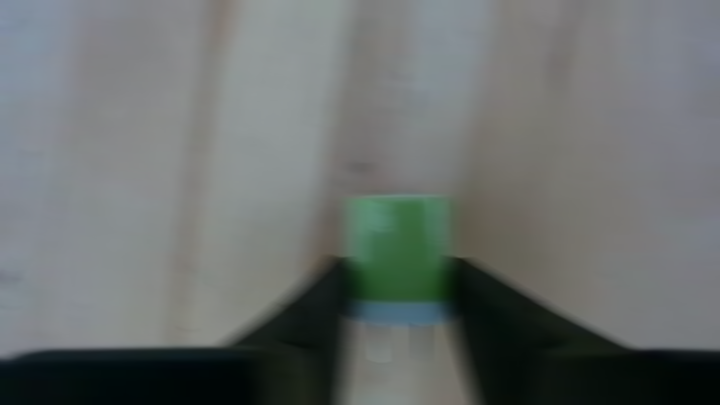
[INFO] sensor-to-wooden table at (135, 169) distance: 5.0 in
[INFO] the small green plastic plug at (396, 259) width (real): 1.0 in
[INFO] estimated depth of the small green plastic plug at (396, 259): 3.8 in
